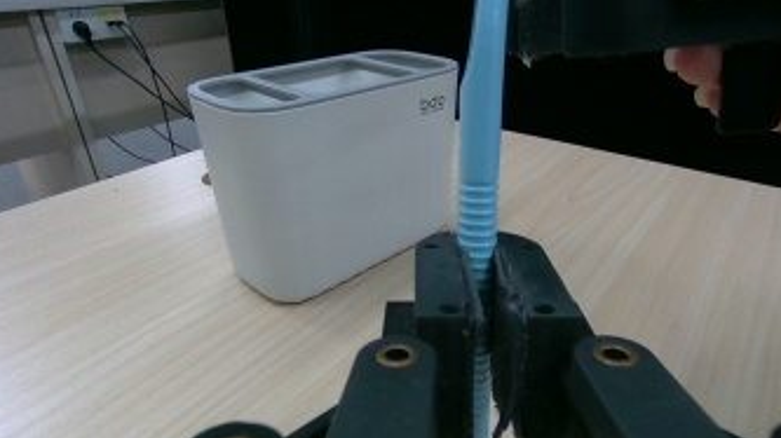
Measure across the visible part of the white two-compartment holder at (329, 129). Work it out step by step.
True span ≈ 13.4 cm
Edge pixels: (319, 59), (355, 271)
Span in pixels = √((355 - 319)² + (271 - 59)²) = 215 px
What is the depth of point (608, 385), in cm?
6.3
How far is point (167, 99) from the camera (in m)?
1.567
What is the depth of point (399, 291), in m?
0.301
